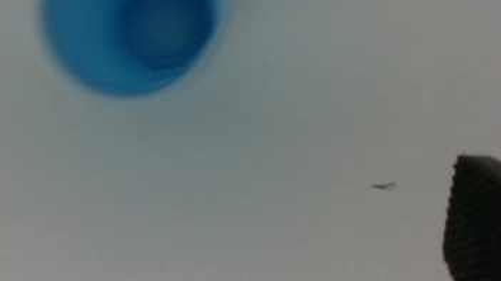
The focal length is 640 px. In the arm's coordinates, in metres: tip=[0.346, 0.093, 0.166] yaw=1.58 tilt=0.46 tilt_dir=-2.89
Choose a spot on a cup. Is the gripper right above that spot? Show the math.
Cup: at (133, 3)
Going straight down, the gripper lands at: (229, 173)
Error right in the picture ≈ -0.043 m
Error up in the picture ≈ 0.077 m
Picture right, in the arm's axes = (cos(yaw), sin(yaw)) = (cos(1.58), sin(1.58)) = (-0.009, 1.000)
Picture up, in the arm's axes = (-sin(yaw), cos(yaw)) = (-1.000, -0.009)
Move = error right × picture right + error up × picture up = -0.043 × (-0.009, 1.000) + 0.077 × (-1.000, -0.009) = (-0.077, -0.044) m
Goal = tip + move = (0.346, 0.093) + (-0.077, -0.044) = (0.269, 0.049) m
Length of the move = √((-0.077)² + (-0.044)²) = 0.089 m
Lined up (within 0.02 m)? 0.089 ≥ 0.02, so no
